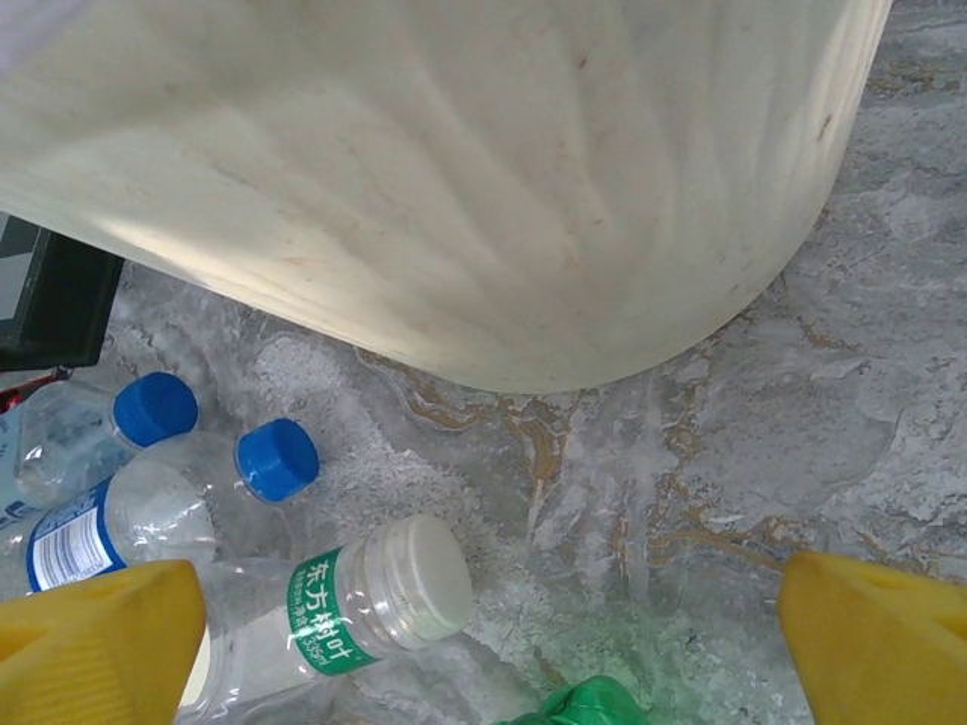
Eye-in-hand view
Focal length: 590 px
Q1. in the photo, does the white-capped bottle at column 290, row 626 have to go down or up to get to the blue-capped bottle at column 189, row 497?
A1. Up.

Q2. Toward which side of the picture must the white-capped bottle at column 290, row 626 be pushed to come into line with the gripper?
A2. Right.

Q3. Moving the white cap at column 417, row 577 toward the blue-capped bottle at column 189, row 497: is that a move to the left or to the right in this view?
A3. Left.

